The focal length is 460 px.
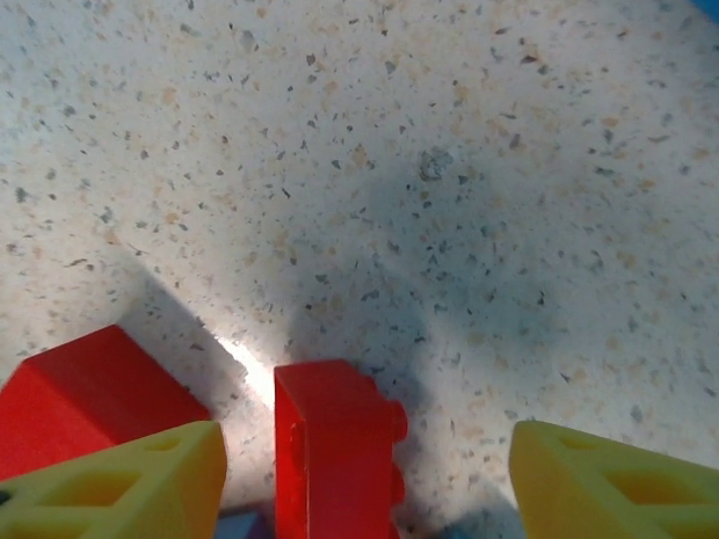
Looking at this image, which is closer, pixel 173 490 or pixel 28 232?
pixel 173 490

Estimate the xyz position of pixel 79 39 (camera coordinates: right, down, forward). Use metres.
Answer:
(-0.074, -0.061, 0.120)

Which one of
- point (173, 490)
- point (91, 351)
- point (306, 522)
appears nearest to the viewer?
point (173, 490)

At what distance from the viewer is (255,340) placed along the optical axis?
0.412 ft

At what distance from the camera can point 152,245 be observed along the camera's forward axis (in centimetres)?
12.6

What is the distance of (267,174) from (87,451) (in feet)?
0.256

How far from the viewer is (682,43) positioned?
0.101 meters

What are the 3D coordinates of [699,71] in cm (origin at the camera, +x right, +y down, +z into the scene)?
(7.6, -4.5, 10.1)

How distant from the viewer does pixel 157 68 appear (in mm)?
118

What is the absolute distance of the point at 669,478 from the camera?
0.067 meters

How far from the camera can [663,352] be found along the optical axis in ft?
0.365

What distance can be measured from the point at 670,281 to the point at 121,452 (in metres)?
0.123

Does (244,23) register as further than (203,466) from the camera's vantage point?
Yes

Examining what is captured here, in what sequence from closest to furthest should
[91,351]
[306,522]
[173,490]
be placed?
[173,490] < [306,522] < [91,351]

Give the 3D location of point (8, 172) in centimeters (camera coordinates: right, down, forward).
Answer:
(-10.0, -2.8, 12.9)

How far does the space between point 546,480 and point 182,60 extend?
0.126 m

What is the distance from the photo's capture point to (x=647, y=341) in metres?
0.111

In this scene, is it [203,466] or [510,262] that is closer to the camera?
[203,466]

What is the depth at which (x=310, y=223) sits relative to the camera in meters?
0.119

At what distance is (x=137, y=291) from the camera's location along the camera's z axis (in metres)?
0.129

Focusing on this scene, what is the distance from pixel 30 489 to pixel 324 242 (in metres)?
0.077

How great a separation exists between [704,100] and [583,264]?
0.147 ft

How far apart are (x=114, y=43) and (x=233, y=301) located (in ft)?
0.246
